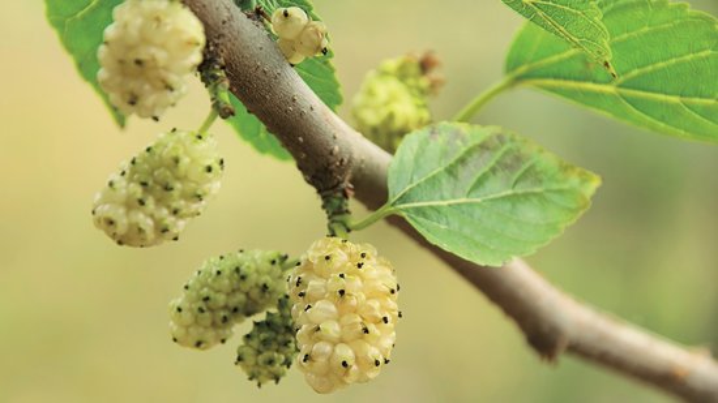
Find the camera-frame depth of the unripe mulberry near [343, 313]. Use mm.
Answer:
Around 93 millimetres
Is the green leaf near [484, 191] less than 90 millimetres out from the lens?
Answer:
No
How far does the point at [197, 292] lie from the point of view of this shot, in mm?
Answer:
Around 108 millimetres
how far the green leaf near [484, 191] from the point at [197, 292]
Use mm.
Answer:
Around 52 millimetres
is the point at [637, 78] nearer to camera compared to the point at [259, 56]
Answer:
No
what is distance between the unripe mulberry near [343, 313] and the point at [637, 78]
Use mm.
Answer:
Around 77 millimetres
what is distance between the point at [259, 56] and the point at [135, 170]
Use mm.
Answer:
Around 24 millimetres
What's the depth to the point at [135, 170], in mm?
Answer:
Around 91 millimetres
